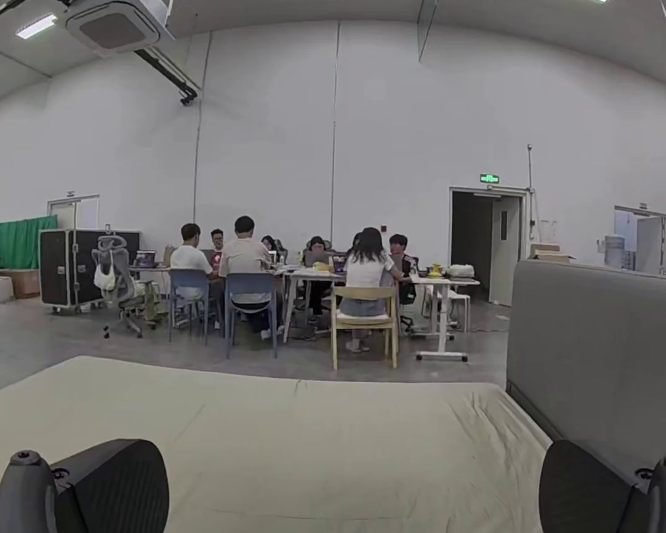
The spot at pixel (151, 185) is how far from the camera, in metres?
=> Around 6.326 metres.
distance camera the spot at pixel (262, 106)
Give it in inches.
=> Around 240.9 inches.
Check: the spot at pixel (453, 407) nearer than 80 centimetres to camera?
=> No.
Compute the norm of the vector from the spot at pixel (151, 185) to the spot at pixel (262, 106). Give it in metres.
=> Around 2.647 metres.
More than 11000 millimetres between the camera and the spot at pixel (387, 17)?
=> No.
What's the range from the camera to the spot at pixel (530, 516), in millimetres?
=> Around 537 millimetres.
